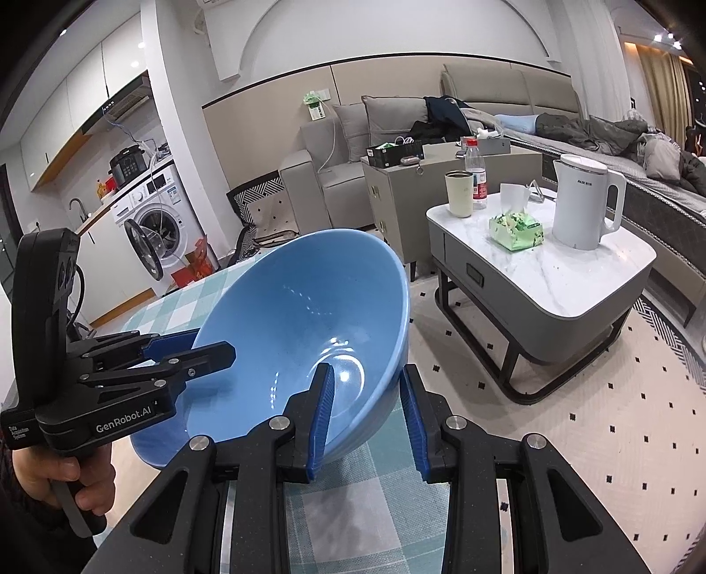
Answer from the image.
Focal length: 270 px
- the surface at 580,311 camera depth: 38.8 cm.
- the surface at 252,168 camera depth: 181.5 cm.
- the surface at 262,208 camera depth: 203.1 cm.
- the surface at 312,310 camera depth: 20.8 cm.
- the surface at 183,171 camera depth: 124.4 cm.
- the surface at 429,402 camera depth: 8.9 cm.
